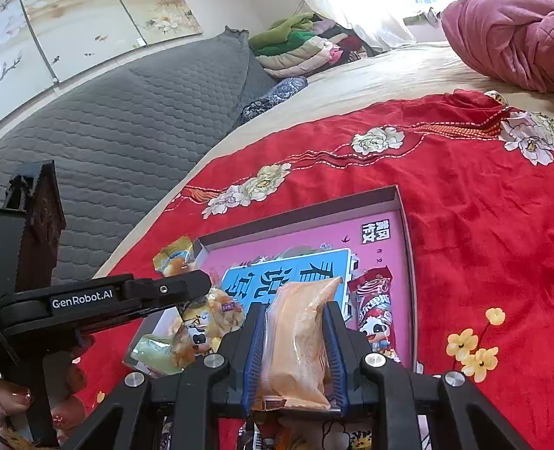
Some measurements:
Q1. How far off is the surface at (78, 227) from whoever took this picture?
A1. 62.6 cm.

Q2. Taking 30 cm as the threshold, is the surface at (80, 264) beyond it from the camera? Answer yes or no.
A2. Yes.

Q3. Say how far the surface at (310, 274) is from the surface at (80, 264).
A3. 69.2 cm.

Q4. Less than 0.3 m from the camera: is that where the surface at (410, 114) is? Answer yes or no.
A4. No.

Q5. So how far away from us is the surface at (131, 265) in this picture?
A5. 50.2 cm.

